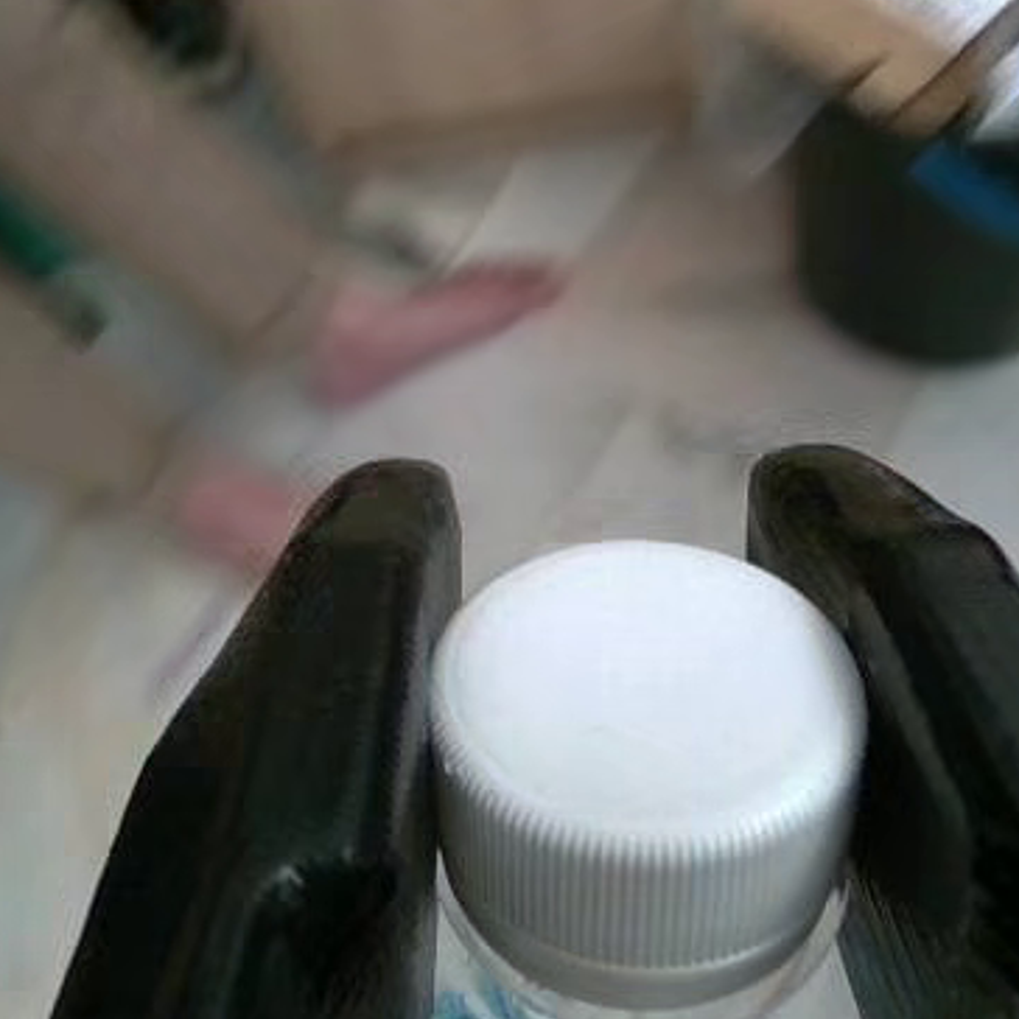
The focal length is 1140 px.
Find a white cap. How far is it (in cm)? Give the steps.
Pixel: (653, 709)
Endpoints: (649, 544), (649, 1009)
Apparent size = 1009 - 544 = 465 px
True size ≈ 3.0 cm
Distance = focal length · true size / apparent size = 1140 · 3.0 / 465 = 7.4 cm
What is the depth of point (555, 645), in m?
0.08
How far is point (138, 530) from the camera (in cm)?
92.7
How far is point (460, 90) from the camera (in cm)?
100.4
